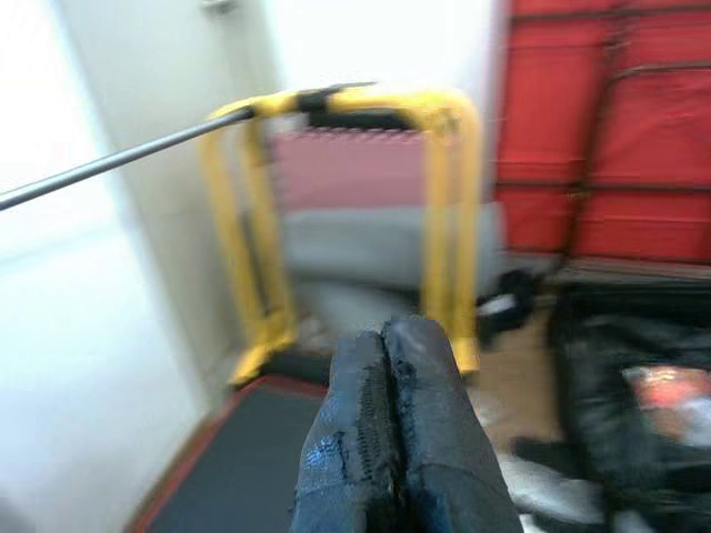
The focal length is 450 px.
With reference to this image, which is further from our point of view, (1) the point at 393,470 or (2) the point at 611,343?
(2) the point at 611,343

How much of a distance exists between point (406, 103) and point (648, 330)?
0.716m

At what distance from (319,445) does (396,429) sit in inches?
0.48

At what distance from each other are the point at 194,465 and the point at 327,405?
54.8 centimetres

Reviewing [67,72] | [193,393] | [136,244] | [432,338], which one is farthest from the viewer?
[193,393]

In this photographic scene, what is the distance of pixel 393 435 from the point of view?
0.068m

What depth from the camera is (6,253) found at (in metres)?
0.656

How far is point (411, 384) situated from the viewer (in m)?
0.075

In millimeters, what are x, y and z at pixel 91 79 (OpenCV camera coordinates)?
(-512, -354, 850)

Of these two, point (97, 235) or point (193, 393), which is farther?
point (193, 393)

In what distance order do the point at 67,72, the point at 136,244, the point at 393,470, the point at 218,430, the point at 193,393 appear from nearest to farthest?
the point at 393,470 → the point at 218,430 → the point at 67,72 → the point at 136,244 → the point at 193,393

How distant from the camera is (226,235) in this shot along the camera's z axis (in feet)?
3.651

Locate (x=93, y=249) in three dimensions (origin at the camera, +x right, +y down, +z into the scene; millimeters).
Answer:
(-478, -30, 801)

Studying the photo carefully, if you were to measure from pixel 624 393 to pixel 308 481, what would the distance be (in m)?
0.980

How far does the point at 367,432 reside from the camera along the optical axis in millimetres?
66

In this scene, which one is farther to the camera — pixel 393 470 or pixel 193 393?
pixel 193 393

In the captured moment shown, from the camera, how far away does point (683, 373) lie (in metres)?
0.943

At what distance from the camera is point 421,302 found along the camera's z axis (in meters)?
1.263

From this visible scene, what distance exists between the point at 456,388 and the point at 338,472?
25 mm

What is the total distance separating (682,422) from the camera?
34.95 inches

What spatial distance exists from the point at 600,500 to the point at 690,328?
1.394ft

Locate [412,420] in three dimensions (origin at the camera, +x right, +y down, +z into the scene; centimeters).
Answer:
(0.8, 2.4, 6.9)

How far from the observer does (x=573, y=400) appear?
972 mm
